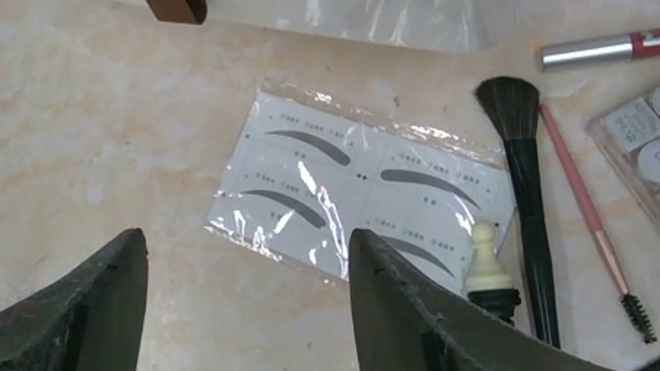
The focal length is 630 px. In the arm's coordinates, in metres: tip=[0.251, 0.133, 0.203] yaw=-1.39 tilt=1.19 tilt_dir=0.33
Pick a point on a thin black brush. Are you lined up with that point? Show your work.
Thin black brush: at (507, 97)
Where the gripper would land if it went straight down: (386, 297)
Offset right in the image ≈ 0.067 m
Offset up in the image ≈ 0.093 m
Image right, in the arm's axes = (cos(yaw), sin(yaw)) = (cos(-1.39), sin(-1.39)) = (0.180, -0.984)
Image up, in the arm's axes = (-sin(yaw), cos(yaw)) = (0.984, 0.180)
Move = offset right × image right + offset up × image up = 0.067 × (0.180, -0.984) + 0.093 × (0.984, 0.180) = (0.104, -0.049) m
New position = tip + move = (0.251, 0.133) + (0.104, -0.049) = (0.355, 0.084) m
Distance to move = √(0.104² + (-0.049)²) = 0.115 m
Lined up (within 0.02 m)? 0.115 ≥ 0.02, so no
